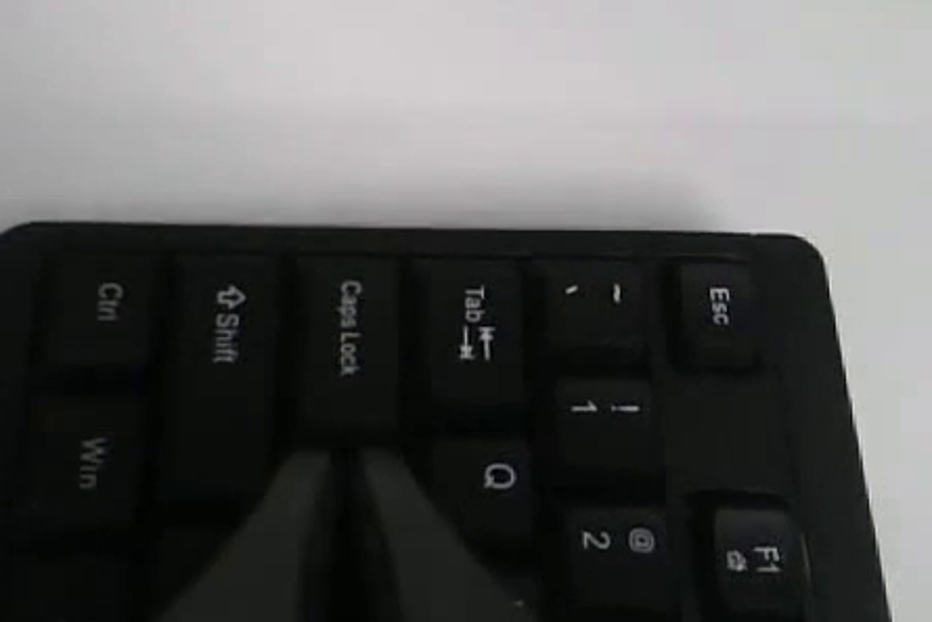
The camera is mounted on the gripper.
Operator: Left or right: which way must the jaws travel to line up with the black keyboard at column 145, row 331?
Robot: Left
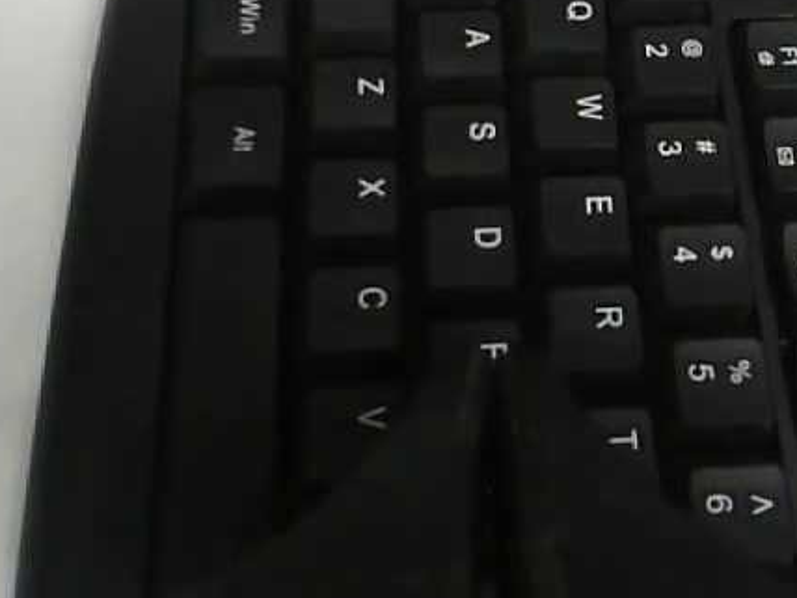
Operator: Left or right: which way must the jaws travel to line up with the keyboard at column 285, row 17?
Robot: Left
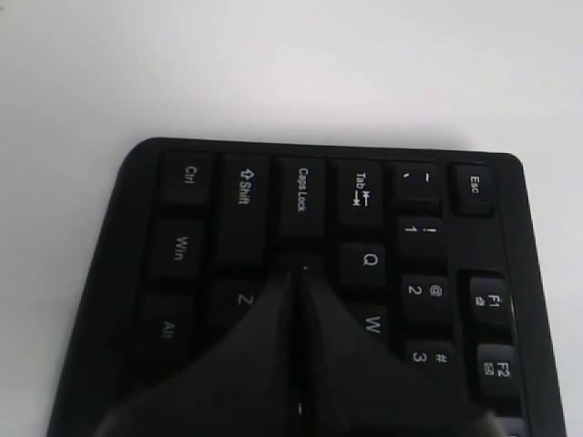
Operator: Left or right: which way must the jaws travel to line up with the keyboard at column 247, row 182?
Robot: Left
